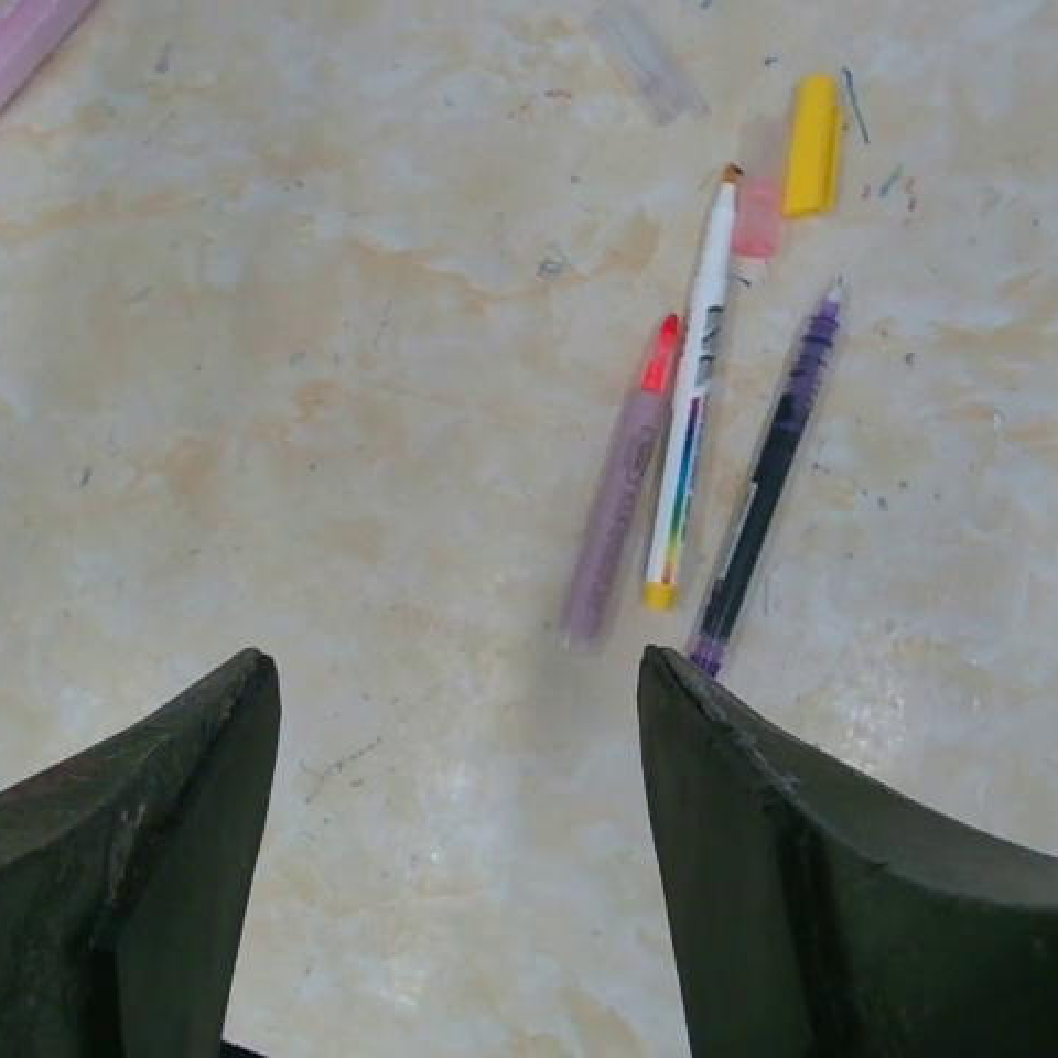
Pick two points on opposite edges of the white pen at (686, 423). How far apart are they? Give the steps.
Physical size ≈ 13.5 cm
Endpoints: (656, 609), (730, 166)
Size in the image = sqrt((730 - 656)^2 + (609 - 166)^2) = 449 px
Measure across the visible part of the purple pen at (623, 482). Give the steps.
Physical size ≈ 10.3 cm
Endpoints: (572, 646), (675, 315)
Size in the image = sqrt((675 - 572)^2 + (646 - 315)^2) = 347 px
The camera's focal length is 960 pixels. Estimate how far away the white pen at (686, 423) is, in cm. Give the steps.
Distance = focal length * physical size / size in the image = 960 * 13.5 / 449 = 28.9 cm
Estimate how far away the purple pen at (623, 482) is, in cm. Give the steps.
Distance = focal length * physical size / size in the image = 960 * 10.3 / 347 = 28.5 cm
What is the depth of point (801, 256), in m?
0.285
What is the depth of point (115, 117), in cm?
32.6
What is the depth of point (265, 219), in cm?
31.4
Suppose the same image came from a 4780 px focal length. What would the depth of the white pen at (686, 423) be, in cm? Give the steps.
Distance = focal length * physical size / size in the image = 4780 * 13.5 / 449 = 143.7 cm
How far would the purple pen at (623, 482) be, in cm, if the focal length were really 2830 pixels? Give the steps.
Distance = focal length * physical size / size in the image = 2830 * 10.3 / 347 = 84.0 cm
